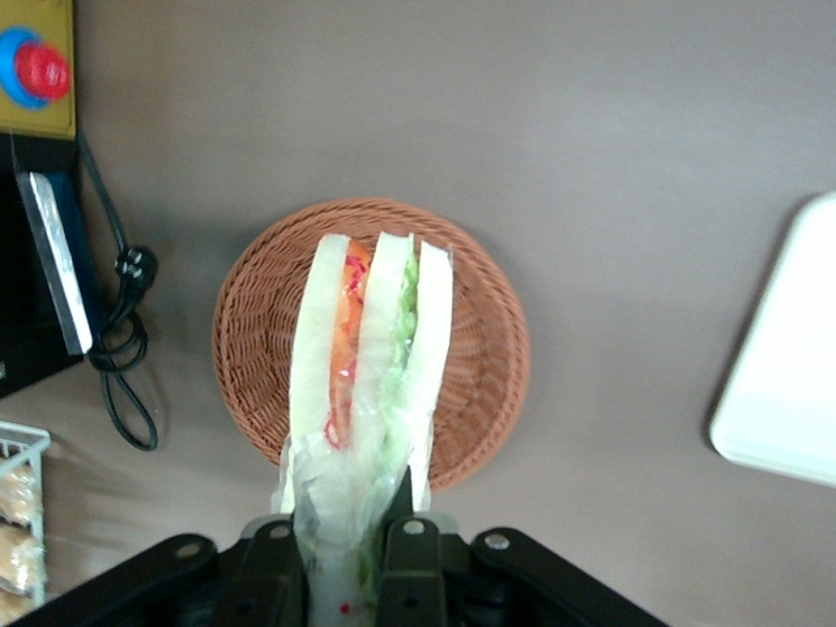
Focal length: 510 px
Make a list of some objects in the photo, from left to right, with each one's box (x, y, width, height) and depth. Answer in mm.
1. white wire basket: [0, 421, 51, 186], 578 mm
2. red emergency stop button: [14, 42, 57, 59], 420 mm
3. black power cable: [78, 132, 80, 319], 497 mm
4. brown wicker basket: [213, 199, 316, 291], 489 mm

